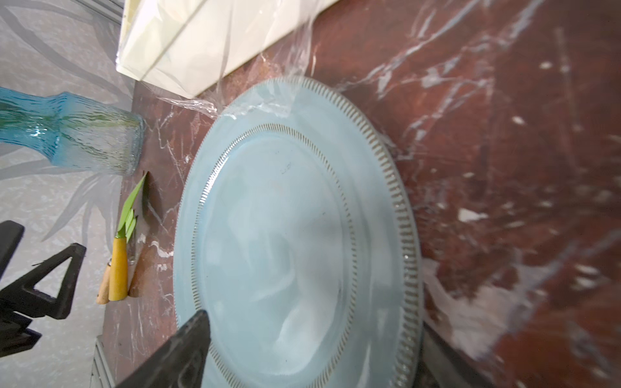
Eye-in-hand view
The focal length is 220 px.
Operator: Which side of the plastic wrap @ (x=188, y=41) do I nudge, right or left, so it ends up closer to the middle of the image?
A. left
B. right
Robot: A
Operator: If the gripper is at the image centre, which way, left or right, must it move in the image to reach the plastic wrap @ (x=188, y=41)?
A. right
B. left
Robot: B
